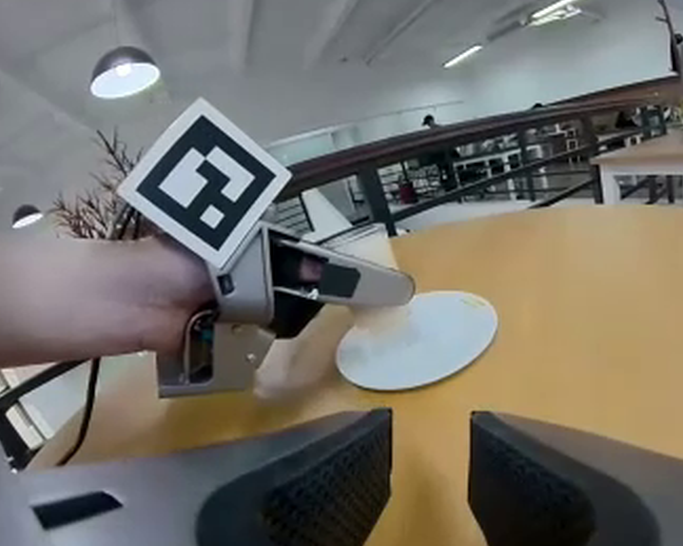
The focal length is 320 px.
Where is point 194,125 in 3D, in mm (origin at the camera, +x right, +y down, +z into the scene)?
(-79, -74, 159)

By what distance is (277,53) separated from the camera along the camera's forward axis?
5.217m

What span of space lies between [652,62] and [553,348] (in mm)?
6632

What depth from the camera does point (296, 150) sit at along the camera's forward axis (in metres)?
6.085

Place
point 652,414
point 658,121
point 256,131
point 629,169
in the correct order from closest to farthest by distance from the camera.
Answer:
point 652,414 < point 629,169 < point 658,121 < point 256,131

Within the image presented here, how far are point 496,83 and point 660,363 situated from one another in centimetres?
732.5

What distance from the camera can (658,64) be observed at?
2950mm

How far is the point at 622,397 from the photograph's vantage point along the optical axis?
134 mm

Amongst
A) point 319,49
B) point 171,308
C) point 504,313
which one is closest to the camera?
point 171,308

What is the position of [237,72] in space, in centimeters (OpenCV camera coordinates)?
(-207.1, -357.3, 541.3)

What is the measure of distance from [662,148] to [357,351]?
127.6 centimetres

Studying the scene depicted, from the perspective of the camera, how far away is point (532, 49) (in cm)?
476.7

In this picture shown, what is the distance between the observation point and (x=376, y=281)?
0.215 meters

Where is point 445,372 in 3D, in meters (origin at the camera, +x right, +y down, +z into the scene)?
(0.073, 0.074, 0.220)

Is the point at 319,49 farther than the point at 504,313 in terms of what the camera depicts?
Yes

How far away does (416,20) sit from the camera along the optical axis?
4.296 m

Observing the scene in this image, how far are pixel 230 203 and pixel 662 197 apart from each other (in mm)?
3089

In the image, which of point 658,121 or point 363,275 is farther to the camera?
point 658,121

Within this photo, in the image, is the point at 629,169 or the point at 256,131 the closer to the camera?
the point at 629,169

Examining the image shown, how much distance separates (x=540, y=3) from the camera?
3.658 metres

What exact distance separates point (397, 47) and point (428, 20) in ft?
3.121

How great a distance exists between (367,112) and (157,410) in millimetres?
6673

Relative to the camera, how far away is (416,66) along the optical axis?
5.747m
